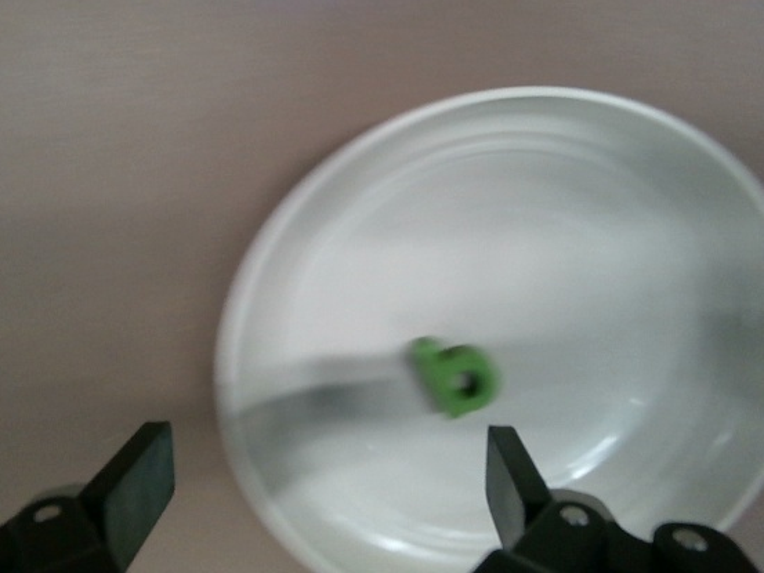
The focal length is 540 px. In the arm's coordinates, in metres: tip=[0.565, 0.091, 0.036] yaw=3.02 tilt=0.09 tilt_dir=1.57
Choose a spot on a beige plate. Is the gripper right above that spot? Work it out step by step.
Beige plate: pixel (283, 242)
Spot straight below the gripper: (338, 380)
Gap right in the picture: about -0.017 m
Gap up in the picture: about 0.056 m
Picture right, in the arm's axes = (cos(yaw), sin(yaw)) = (cos(3.02), sin(3.02)) = (-0.993, 0.121)
Picture up, in the arm's axes = (-sin(yaw), cos(yaw)) = (-0.121, -0.993)
Move = gap right * picture right + gap up * picture up = -0.017 * (-0.993, 0.121) + 0.056 * (-0.121, -0.993) = (0.010, -0.058) m
New position = tip + move = (0.565, 0.091) + (0.010, -0.058) = (0.575, 0.033) m
Distance to move = sqrt(0.010^2 + (-0.058)^2) = 0.059 m
Lined up (within 0.02 m)? 0.059 >= 0.02, so no
